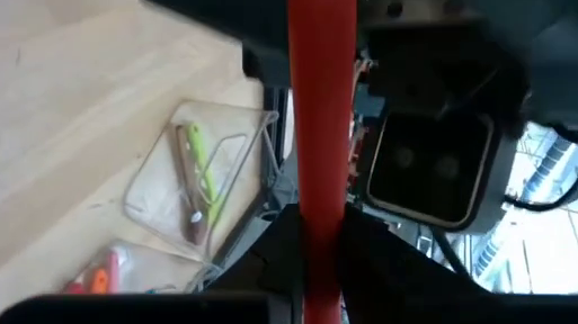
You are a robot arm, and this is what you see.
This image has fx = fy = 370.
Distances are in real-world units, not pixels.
distance from the spot at pixel (396, 102) to the spot at pixel (222, 41) is roughly 357 millimeters
The spot at pixel (144, 114) appears at a camera distance of 346 millimeters.
From the viewpoint of this photo, the spot at pixel (396, 102) is 140 millimeters away.
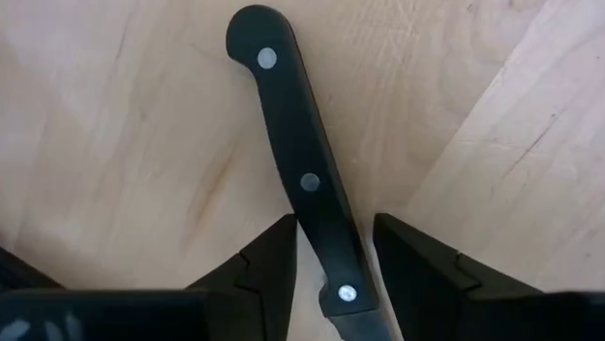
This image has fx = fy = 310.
distance from the spot at pixel (565, 77) to the spot at pixel (175, 33) is roughly 89 millimeters
The spot at pixel (154, 161) appears at a camera distance of 88 millimeters.
From the viewpoint of this photo, the spot at pixel (565, 77) is 64 millimeters away.
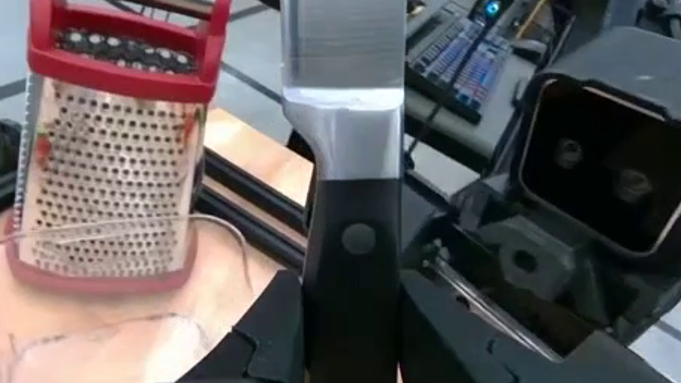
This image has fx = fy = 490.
distance from the spot at pixel (669, 65) to the spot at pixel (14, 26) is roughly 2788 millimeters
The spot at pixel (80, 84) appears at a camera distance of 277 millimeters.
From the viewpoint of this photo, the spot at pixel (20, 323) is 343 millimeters away.
